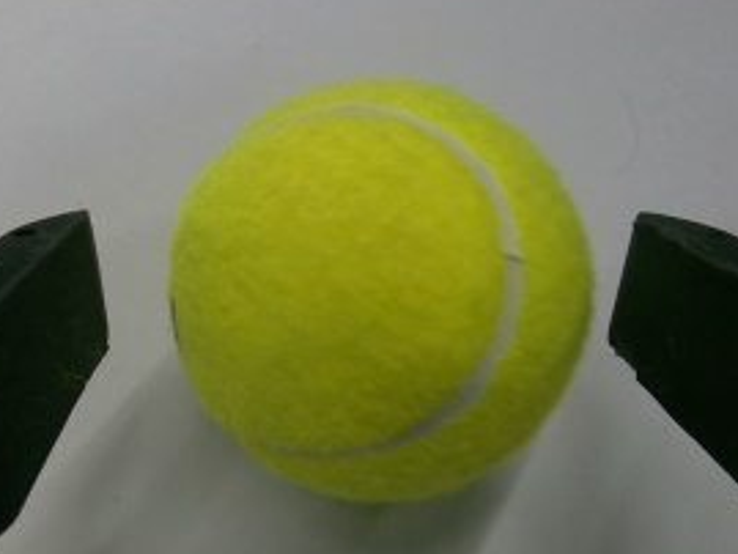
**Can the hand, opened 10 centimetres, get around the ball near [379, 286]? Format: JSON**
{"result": true}

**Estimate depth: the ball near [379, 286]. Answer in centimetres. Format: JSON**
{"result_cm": 6.8}

